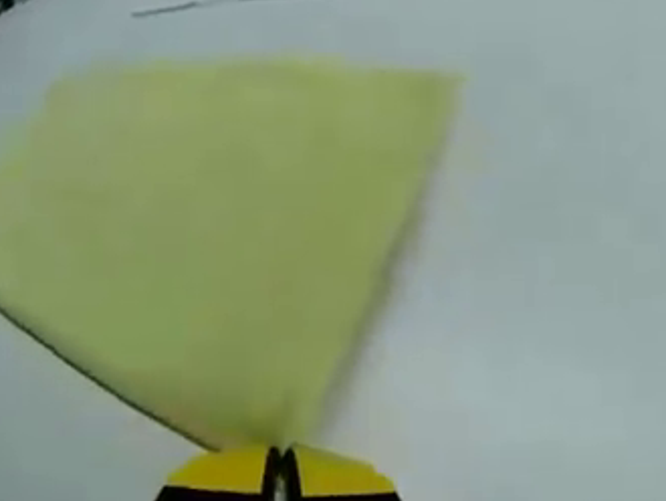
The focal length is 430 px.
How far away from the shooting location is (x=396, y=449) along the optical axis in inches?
4.80

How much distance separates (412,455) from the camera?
12.0 centimetres

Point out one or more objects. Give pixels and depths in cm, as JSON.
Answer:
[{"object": "table", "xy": [632, 194], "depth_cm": 16.2}]

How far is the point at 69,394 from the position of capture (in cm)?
14.7

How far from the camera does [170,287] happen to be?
16.6cm

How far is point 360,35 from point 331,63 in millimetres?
45

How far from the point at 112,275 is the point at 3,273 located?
0.095m

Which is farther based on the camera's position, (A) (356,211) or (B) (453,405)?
(A) (356,211)

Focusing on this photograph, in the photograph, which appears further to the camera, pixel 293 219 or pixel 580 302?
pixel 293 219

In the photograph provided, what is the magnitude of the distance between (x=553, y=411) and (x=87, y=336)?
18.3 centimetres

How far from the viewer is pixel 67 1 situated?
0.741 metres

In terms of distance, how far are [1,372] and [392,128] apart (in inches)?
9.23

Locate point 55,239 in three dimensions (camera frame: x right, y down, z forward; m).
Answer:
(-0.152, -0.006, 0.201)

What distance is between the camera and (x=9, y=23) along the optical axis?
90.0cm

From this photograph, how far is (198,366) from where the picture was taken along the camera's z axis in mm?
143

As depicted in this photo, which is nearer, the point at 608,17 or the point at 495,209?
the point at 495,209

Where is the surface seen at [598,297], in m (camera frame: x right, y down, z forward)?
(0.101, 0.017, 0.139)

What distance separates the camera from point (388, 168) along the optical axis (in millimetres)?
193
